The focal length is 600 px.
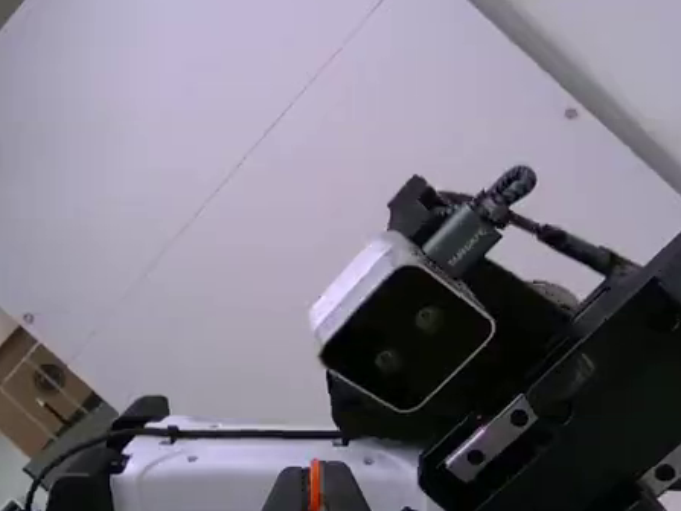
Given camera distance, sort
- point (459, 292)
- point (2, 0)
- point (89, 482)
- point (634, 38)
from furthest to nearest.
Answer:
point (2, 0) > point (634, 38) > point (89, 482) > point (459, 292)

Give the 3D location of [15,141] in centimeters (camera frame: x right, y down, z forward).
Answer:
(-45.7, -16.1, 82.4)

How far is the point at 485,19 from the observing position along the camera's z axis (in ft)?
2.760

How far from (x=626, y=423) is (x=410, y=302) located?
7.9 cm

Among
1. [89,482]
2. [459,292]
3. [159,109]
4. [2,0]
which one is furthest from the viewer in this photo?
[2,0]

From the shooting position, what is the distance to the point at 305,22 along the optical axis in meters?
0.832

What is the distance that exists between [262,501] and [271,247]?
566 millimetres

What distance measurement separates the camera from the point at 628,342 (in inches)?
7.16

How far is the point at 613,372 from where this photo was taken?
0.184m

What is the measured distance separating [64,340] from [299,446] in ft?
2.147

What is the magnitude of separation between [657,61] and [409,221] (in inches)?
26.36

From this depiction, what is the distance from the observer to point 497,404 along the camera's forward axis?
20.1 centimetres

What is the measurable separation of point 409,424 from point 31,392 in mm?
2804

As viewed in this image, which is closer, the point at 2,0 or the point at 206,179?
the point at 206,179

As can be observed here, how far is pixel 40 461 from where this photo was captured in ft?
5.201

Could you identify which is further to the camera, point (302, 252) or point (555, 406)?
point (302, 252)

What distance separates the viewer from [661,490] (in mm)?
191

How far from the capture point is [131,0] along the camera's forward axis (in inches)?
32.31

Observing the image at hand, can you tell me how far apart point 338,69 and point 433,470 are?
709 mm

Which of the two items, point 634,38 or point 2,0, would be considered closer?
point 634,38

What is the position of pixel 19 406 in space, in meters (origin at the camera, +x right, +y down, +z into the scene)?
(-1.455, 0.682, 2.607)

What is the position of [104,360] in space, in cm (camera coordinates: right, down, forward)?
(-34.0, 15.1, 84.0)

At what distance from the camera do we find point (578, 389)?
7.35 inches
